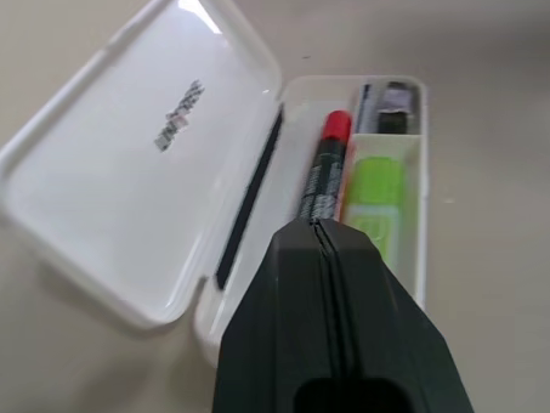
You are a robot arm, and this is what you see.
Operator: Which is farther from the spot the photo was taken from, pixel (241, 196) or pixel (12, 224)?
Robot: pixel (241, 196)
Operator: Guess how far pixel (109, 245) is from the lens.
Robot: 168 mm
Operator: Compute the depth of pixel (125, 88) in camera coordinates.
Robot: 199 mm
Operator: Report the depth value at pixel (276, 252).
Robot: 75 mm
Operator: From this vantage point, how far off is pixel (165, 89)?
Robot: 215 mm
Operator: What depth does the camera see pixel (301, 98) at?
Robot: 304 mm
